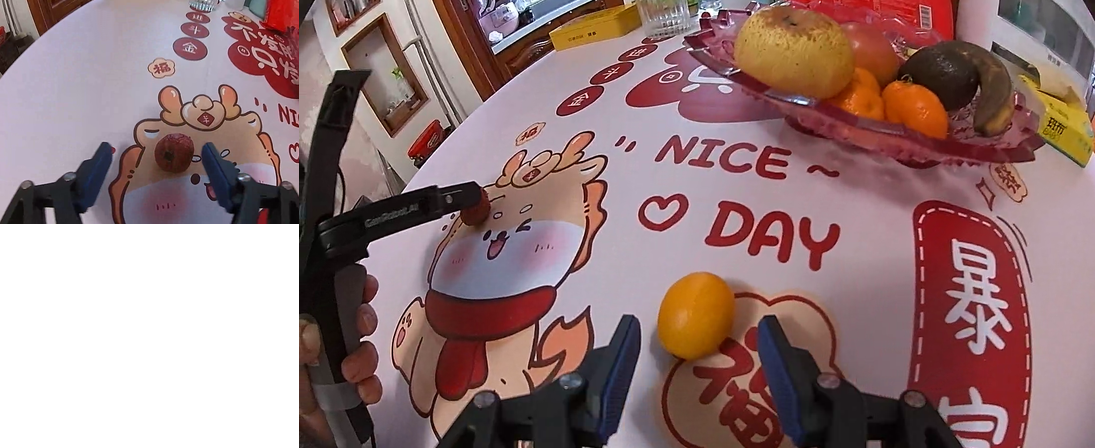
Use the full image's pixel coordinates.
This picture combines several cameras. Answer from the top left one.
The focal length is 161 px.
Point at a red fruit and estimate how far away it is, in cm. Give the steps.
Pixel: (174, 153)
Endpoints: (155, 148), (192, 157)
Size in pixels = √((192 − 155)² + (157 − 148)²) = 38 px
Real size ≈ 3.0 cm
Depth = focal length × real size / size in pixels = 161 × 3.0 / 38 = 12.7 cm
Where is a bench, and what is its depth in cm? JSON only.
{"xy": [77, 83], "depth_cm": 18.6}
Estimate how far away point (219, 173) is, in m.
0.080
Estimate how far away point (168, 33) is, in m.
0.259
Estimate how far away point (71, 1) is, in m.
0.986
